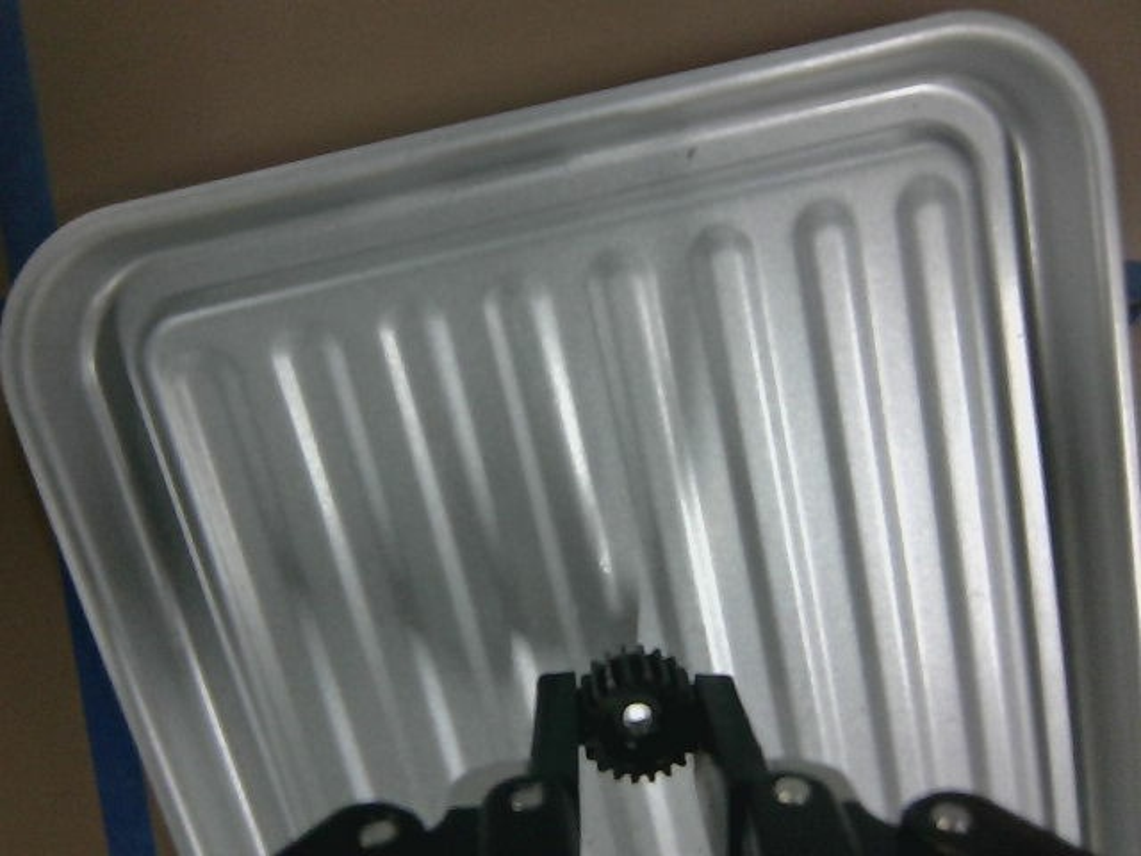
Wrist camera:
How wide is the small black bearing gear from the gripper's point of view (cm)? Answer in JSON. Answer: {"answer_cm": 1.9}
